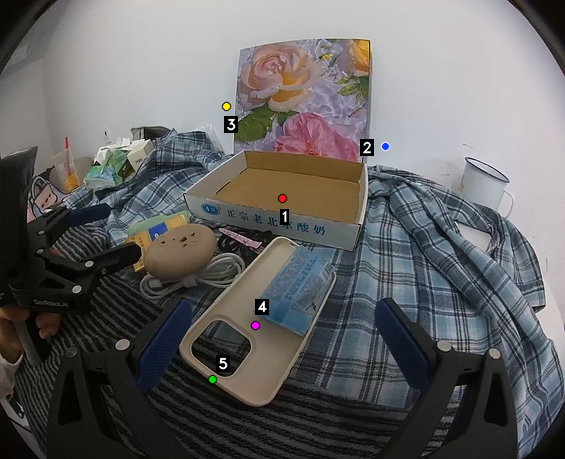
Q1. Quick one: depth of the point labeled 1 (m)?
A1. 0.332

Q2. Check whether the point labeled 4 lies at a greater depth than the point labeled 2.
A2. no

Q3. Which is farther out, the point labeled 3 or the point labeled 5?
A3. point labeled 3

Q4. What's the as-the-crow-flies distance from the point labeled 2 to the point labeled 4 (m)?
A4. 0.442

